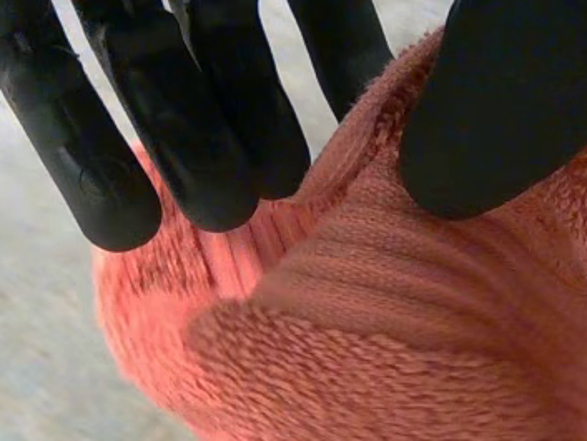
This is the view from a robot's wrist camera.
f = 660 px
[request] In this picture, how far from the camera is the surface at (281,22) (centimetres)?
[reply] 61.1
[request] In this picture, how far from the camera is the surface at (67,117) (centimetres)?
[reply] 12.2
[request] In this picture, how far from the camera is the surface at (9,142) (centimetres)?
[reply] 57.6
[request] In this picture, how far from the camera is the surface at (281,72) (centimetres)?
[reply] 59.5
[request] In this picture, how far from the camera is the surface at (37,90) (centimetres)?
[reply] 12.2
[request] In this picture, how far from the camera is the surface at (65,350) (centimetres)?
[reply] 52.4
